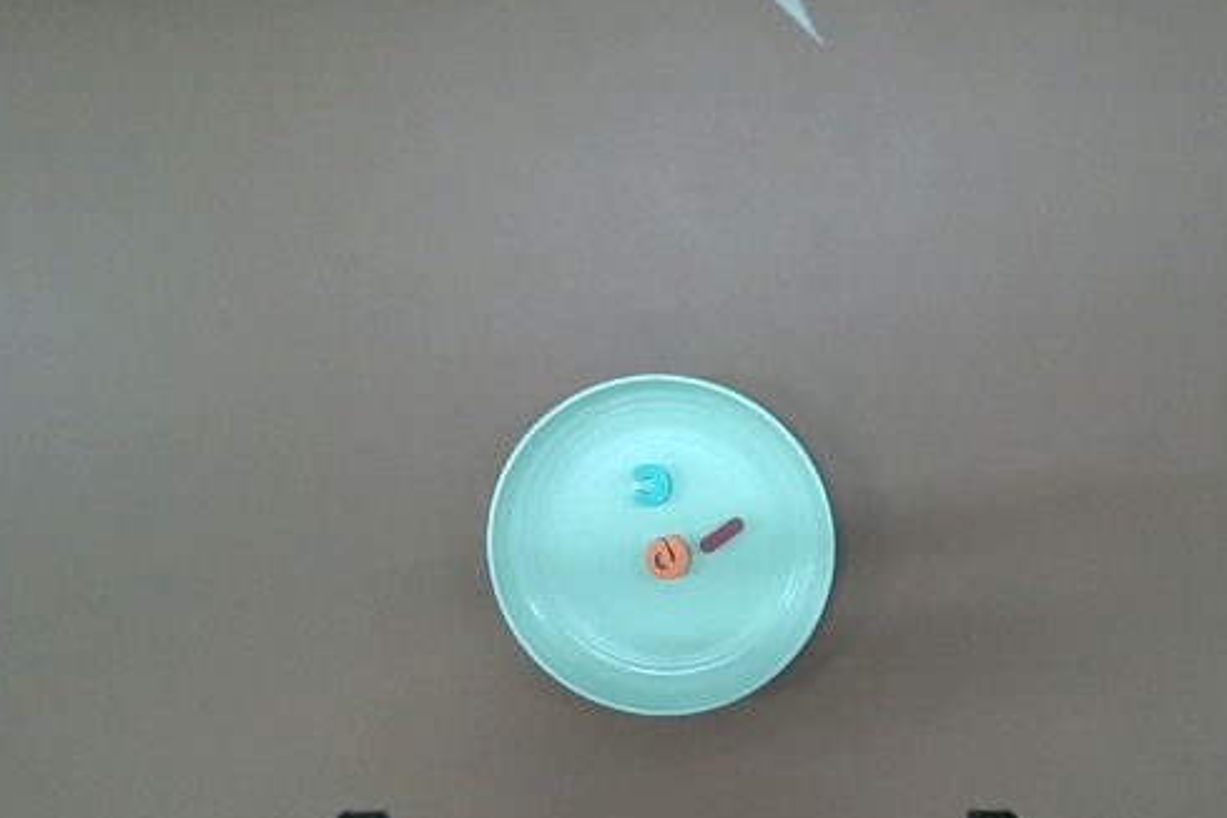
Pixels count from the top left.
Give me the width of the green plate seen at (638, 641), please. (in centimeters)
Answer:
19.8 cm
